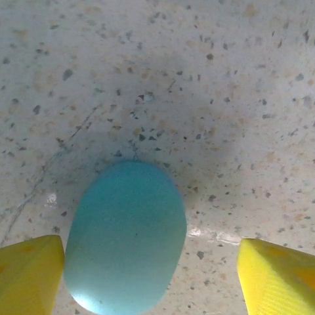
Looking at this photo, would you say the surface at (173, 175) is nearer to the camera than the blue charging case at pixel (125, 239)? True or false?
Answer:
false
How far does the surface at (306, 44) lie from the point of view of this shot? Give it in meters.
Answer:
0.097 meters
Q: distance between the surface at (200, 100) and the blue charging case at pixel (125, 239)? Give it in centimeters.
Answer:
5.9 centimeters
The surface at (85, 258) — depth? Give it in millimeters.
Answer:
91 millimeters
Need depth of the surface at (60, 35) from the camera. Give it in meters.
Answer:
0.093 meters
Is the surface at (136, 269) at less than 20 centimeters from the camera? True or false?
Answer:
true
